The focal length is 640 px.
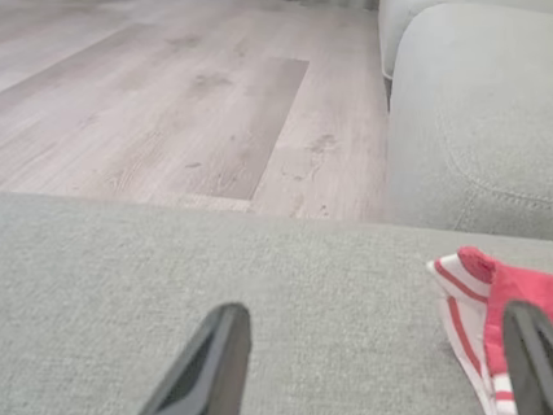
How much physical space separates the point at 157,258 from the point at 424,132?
0.48 m

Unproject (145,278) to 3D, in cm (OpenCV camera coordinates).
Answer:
(-5.9, 3.3, 30.1)

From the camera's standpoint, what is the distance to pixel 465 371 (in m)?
0.23

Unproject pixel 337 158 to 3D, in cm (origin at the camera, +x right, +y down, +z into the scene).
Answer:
(14.3, -11.1, 148.1)

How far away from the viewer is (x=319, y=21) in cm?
299.3

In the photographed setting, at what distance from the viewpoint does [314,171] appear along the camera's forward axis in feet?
4.59

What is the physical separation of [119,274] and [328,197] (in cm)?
99.0

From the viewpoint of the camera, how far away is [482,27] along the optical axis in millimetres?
1090

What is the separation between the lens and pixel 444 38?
1057mm

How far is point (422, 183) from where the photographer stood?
0.63 meters

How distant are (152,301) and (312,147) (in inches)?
50.01

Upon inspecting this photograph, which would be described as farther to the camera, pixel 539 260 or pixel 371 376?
pixel 539 260

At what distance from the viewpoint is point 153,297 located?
28.5cm

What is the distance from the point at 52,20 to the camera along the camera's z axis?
2.53 m

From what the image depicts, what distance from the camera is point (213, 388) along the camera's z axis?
0.08 meters

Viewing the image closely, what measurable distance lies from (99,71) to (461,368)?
1864mm

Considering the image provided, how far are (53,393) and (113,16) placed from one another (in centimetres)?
264.2

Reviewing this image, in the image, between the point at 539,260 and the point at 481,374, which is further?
the point at 539,260

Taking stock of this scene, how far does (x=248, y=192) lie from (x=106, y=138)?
39.7 centimetres

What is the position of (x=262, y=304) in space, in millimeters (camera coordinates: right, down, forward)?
(-6, 43, 280)
